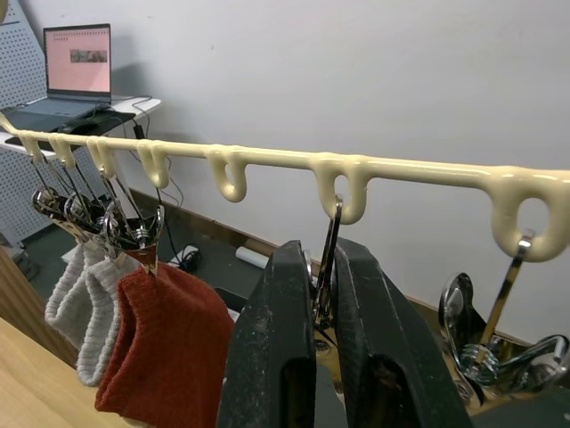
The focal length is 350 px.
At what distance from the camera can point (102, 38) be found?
1036 millimetres

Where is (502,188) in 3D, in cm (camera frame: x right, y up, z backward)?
(5.6, 0.6, -8.7)

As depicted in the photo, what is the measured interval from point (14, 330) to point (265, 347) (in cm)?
46.9

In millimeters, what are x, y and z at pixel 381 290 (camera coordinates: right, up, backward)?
(21, -16, -73)

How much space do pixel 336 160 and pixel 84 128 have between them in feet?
3.337

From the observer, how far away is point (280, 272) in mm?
77

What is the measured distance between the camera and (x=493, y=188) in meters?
0.088

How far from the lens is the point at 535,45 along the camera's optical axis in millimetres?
599

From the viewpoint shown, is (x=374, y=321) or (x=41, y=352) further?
(x=41, y=352)

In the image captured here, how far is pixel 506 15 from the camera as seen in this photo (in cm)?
60.1

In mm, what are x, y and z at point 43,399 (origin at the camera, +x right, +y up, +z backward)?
(-228, -176, -327)

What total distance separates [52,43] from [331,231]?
55.37 inches

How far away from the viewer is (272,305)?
6.9cm

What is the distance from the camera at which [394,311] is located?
0.220 feet

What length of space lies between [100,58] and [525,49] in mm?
1106

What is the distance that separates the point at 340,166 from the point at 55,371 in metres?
0.390

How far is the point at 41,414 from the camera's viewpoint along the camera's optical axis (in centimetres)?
31.5

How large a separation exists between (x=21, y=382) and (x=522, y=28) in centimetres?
87.8

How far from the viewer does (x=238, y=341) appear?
0.208 ft
